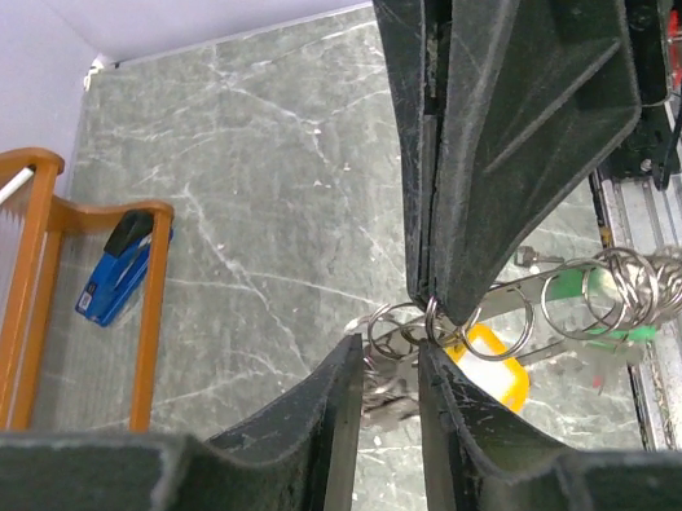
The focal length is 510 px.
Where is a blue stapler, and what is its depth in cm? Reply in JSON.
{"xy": [118, 274], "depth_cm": 62.5}
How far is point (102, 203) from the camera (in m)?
0.713
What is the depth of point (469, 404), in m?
0.101
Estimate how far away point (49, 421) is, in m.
0.620
